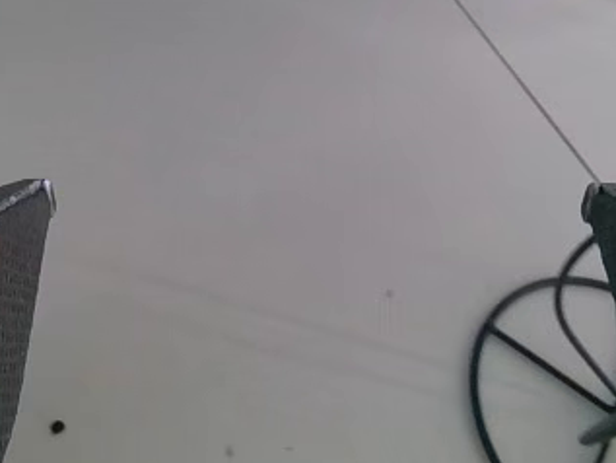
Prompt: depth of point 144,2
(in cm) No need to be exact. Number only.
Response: 37

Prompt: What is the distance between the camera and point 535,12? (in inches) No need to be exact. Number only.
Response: 18

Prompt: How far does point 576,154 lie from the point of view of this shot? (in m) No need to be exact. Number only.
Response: 0.40

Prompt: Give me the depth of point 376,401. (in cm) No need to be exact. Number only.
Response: 30

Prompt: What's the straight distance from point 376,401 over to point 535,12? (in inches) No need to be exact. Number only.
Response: 10

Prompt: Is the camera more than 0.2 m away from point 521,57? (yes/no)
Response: yes

